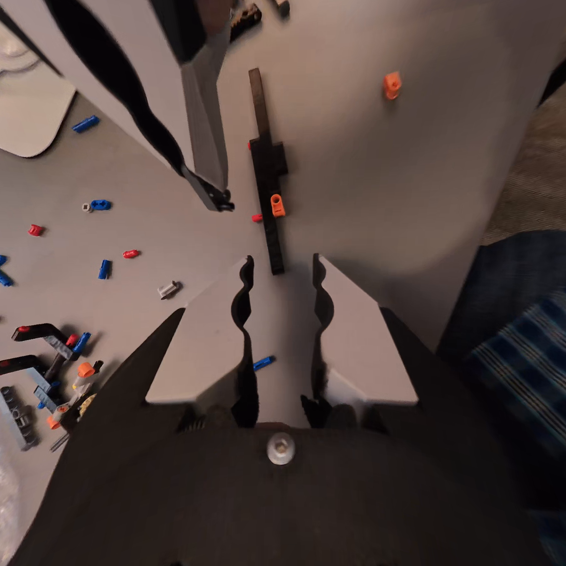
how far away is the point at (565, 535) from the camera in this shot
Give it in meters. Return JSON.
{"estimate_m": 0.130}
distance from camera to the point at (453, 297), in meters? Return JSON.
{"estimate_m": 0.148}
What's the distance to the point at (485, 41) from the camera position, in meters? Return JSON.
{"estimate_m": 0.159}
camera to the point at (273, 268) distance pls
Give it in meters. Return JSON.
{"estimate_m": 0.164}
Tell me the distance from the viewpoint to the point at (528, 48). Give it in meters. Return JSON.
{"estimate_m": 0.153}
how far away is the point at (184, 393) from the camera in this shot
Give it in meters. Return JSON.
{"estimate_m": 0.063}
